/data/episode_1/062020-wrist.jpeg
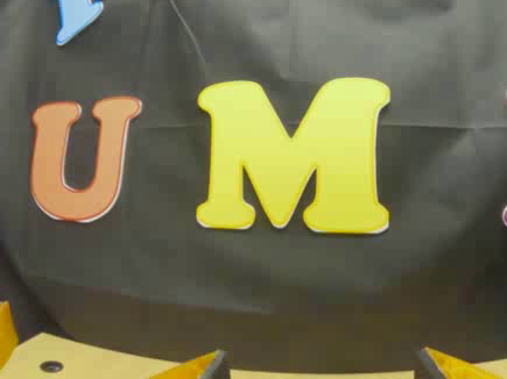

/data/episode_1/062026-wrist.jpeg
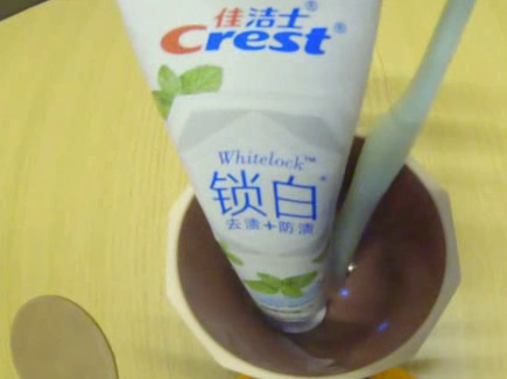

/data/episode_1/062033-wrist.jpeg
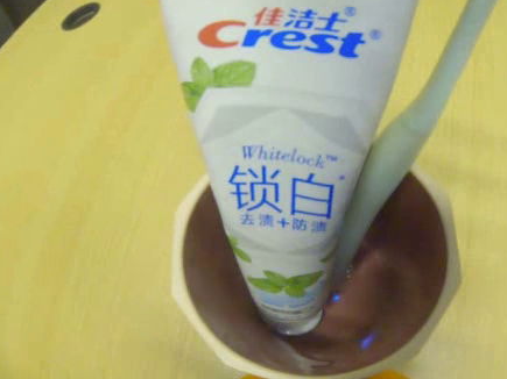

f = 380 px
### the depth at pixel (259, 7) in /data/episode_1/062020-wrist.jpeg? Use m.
0.712 metres

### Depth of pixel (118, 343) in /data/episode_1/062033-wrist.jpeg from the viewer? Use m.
0.197 metres

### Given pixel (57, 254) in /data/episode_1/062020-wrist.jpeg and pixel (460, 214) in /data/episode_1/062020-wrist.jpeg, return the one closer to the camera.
pixel (460, 214) in /data/episode_1/062020-wrist.jpeg

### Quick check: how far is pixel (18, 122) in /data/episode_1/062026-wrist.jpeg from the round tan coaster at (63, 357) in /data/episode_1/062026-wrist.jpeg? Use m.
0.209 metres

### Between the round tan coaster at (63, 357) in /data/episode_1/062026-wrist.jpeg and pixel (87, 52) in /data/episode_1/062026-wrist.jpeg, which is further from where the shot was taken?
pixel (87, 52) in /data/episode_1/062026-wrist.jpeg

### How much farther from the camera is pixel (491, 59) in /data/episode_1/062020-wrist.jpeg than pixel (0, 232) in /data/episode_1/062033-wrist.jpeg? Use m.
0.358 metres

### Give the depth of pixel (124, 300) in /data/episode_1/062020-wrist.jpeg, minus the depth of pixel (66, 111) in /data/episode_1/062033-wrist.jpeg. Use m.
0.463 metres

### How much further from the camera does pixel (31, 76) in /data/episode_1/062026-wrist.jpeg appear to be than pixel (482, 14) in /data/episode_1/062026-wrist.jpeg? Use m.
0.063 metres

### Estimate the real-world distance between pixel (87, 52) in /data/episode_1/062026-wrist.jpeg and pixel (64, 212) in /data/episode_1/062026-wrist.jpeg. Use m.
0.158 metres

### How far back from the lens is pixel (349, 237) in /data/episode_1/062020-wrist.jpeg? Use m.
0.663 metres

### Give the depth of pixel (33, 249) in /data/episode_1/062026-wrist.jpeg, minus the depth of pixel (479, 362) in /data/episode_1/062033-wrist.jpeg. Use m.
0.069 metres

